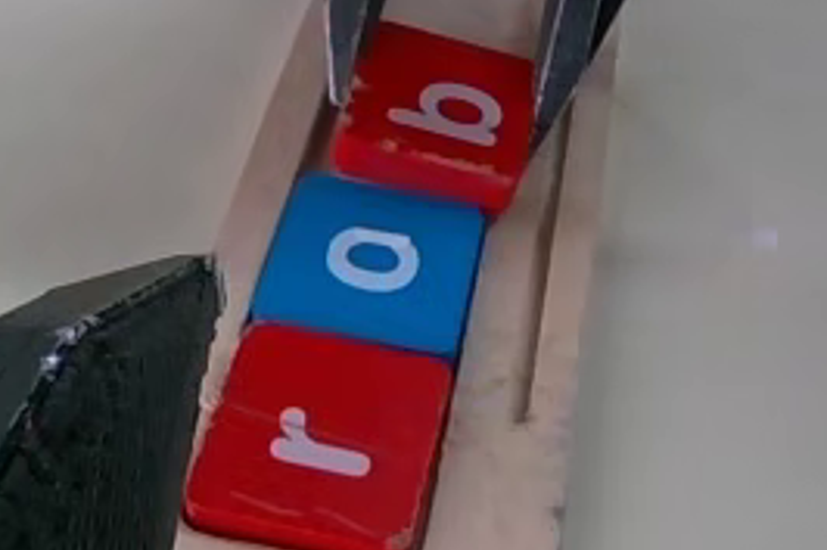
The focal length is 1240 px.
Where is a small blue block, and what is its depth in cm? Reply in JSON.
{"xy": [365, 262], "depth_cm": 19.2}
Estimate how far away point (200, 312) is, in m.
0.098
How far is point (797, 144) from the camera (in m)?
0.241
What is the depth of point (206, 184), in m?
0.204
